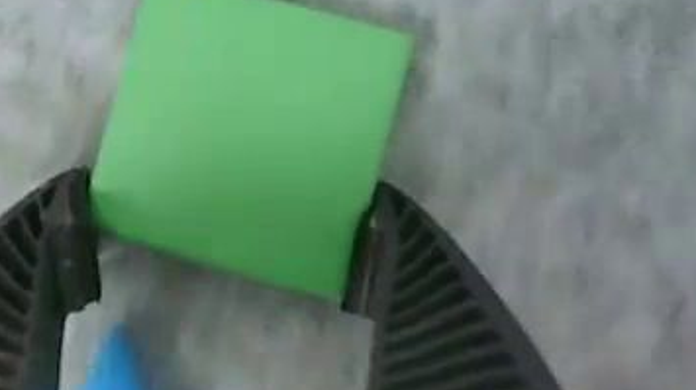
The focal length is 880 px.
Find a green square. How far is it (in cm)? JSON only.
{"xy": [251, 140], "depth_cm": 11.4}
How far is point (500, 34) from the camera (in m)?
0.122
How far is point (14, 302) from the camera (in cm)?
10.0
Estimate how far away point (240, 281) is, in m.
0.123
